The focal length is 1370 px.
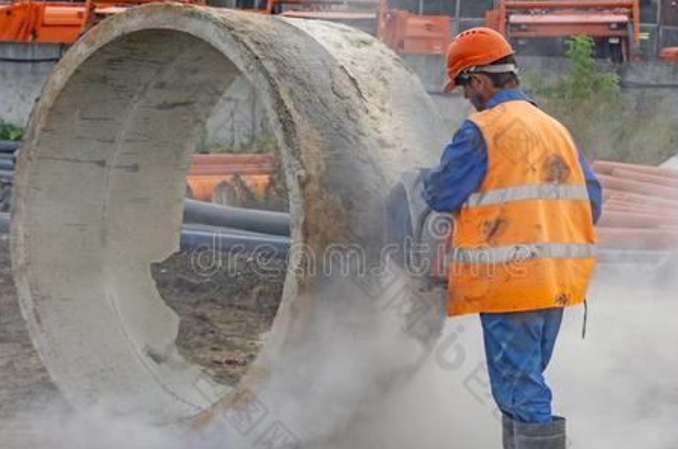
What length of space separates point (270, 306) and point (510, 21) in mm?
10788

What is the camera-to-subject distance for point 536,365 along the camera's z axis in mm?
4686

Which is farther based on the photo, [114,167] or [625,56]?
[625,56]

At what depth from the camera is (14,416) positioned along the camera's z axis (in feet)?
20.1

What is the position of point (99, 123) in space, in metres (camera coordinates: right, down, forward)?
(-1.15, -0.49, 6.59)

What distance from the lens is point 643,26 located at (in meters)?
25.6

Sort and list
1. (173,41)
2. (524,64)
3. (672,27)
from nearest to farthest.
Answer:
1. (173,41)
2. (524,64)
3. (672,27)

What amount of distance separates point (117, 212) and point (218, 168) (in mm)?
5352

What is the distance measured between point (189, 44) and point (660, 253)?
3709 millimetres

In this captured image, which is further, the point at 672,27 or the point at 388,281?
the point at 672,27

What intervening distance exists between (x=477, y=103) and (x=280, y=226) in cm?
453

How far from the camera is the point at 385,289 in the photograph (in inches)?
206

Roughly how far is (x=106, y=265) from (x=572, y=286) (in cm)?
288

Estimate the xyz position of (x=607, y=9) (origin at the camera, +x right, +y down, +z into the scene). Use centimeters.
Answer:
(396, -317, 2014)

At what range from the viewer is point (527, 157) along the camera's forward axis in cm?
467

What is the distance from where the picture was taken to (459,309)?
4.79 m

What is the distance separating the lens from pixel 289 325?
16.4ft

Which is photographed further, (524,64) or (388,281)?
(524,64)

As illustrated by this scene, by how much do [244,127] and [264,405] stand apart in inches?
413

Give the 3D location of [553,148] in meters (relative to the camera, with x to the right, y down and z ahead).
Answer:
(0.74, -0.26, 4.73)

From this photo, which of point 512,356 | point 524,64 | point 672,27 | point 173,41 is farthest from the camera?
point 672,27

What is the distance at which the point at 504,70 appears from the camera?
4880 mm

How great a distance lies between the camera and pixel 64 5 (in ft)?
72.5
